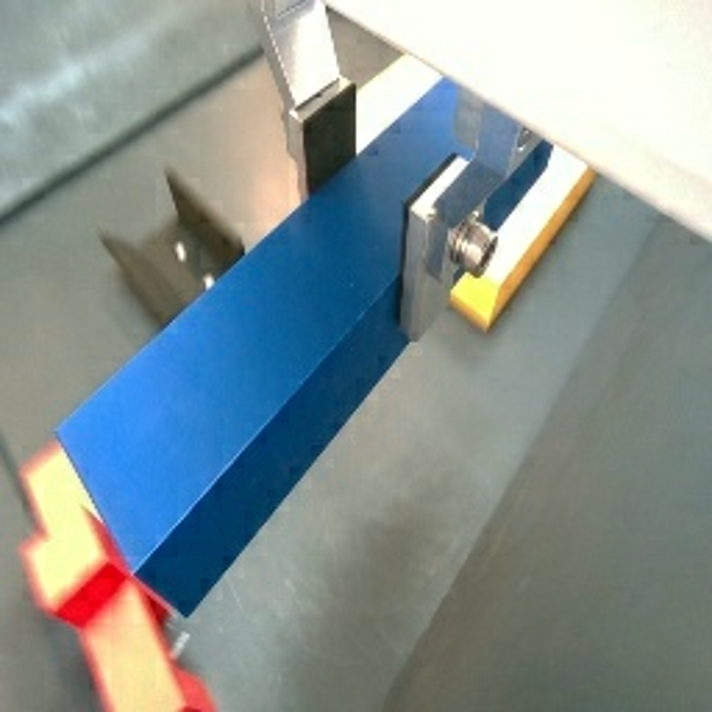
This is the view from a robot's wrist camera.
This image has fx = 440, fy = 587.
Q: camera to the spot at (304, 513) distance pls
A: 33.6 centimetres.
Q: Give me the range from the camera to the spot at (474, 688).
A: I'd estimate 24.1 centimetres.
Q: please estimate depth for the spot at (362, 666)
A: About 28.9 centimetres from the camera.
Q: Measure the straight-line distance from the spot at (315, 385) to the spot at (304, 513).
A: Around 24.8 centimetres.
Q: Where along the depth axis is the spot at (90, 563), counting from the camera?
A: Somewhere near 22.6 centimetres.
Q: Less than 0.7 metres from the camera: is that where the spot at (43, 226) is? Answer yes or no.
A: Yes
